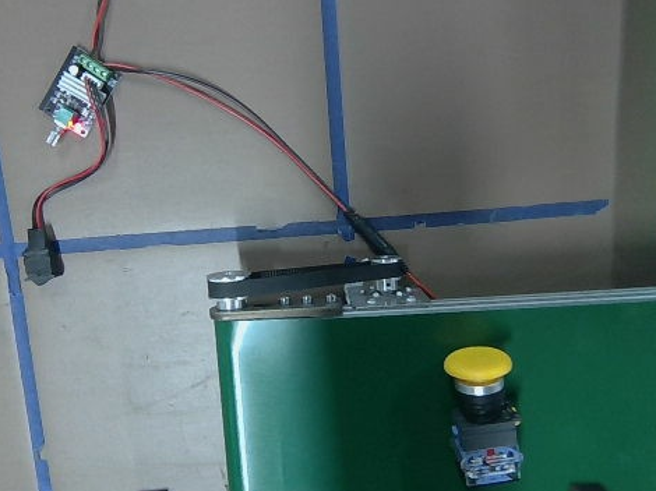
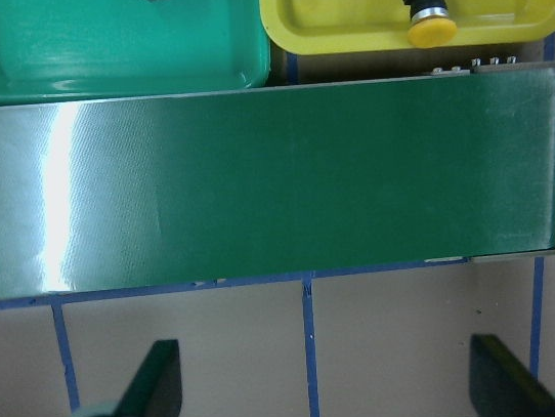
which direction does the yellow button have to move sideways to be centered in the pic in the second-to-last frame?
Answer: left
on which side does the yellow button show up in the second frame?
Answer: right
